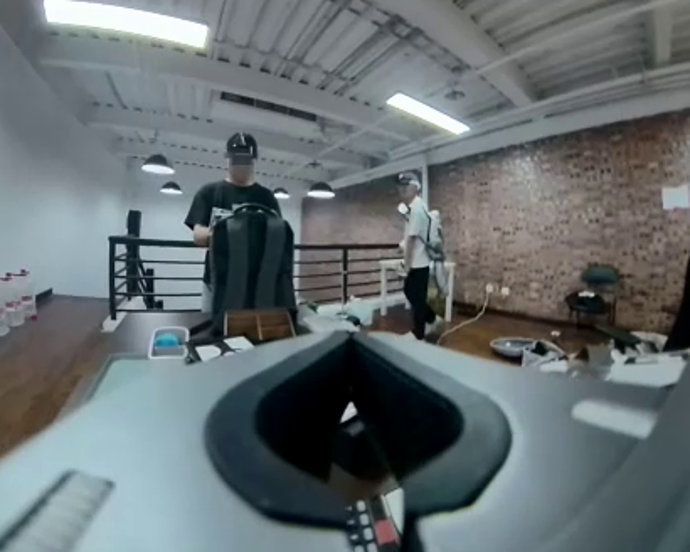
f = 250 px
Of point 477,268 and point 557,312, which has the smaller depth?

Point 557,312.

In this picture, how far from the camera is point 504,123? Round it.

2.6m.

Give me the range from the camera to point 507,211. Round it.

3.0m.

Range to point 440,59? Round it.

1.8m.

